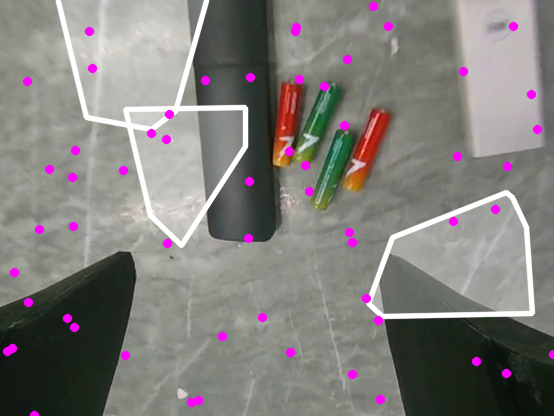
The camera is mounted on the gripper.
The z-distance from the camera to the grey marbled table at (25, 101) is 11.0 inches.
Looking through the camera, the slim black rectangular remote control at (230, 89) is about 9.2 inches away.
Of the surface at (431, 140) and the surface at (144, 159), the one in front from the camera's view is the surface at (431, 140).
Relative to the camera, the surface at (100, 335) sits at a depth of 4.7 inches.
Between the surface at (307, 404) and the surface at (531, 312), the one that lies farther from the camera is the surface at (307, 404).
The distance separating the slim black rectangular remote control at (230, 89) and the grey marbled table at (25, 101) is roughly 5.4 inches.
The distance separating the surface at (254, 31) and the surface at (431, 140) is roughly 4.0 inches.
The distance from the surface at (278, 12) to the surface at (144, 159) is 4.4 inches.
